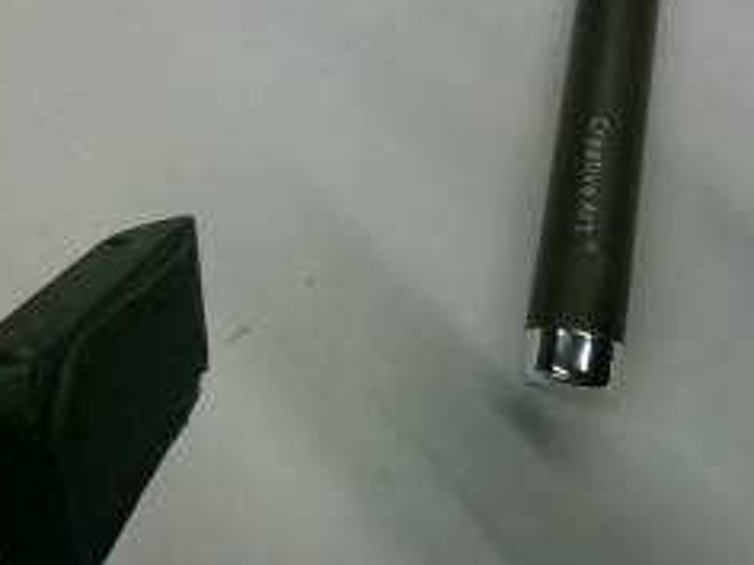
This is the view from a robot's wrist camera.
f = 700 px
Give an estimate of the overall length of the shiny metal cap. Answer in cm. 1.4 cm
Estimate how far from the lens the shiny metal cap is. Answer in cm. 12.5 cm
